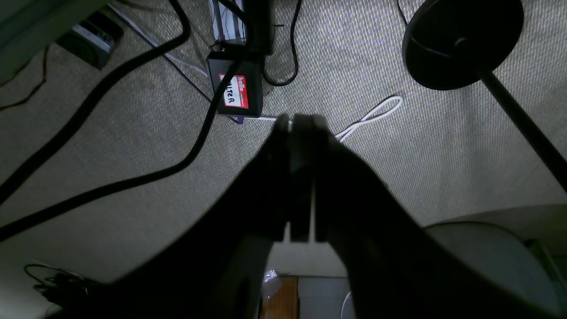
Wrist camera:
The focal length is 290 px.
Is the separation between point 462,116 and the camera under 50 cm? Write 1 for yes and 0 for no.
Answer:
0
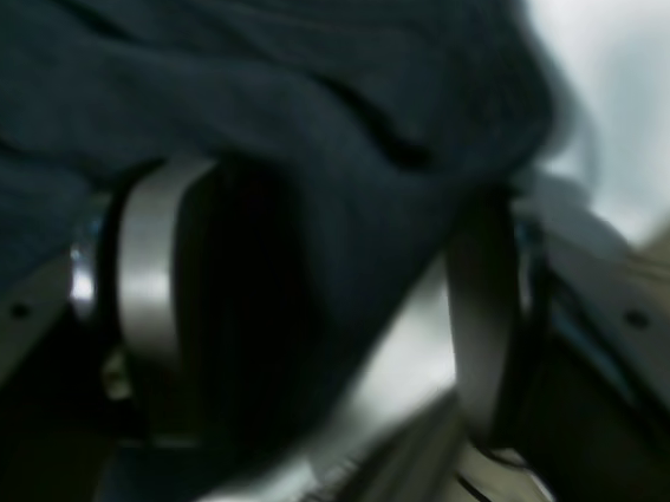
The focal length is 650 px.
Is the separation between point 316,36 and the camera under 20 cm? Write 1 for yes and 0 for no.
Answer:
1
